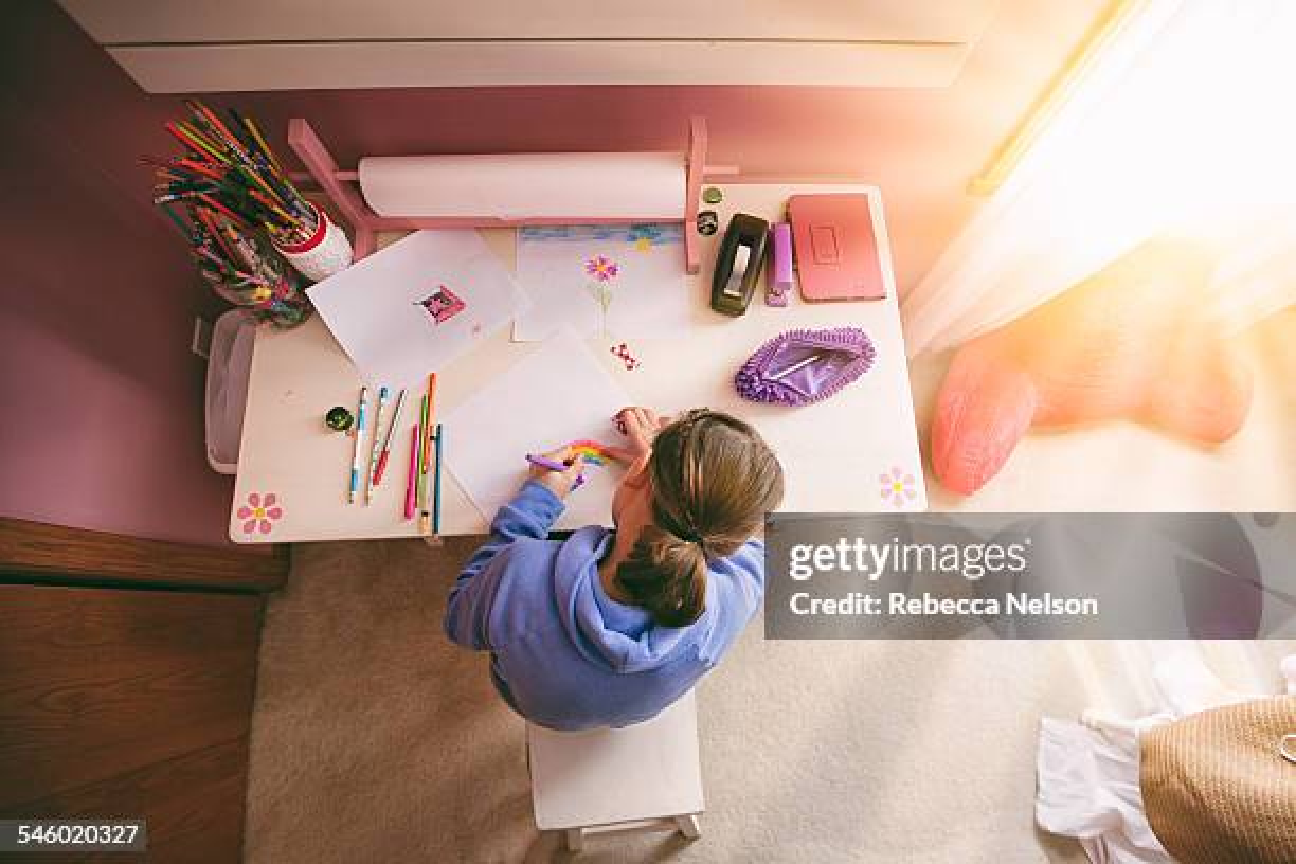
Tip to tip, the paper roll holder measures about 63.0 cm.
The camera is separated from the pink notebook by 123.8 cm.
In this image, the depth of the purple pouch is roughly 117.8 cm.
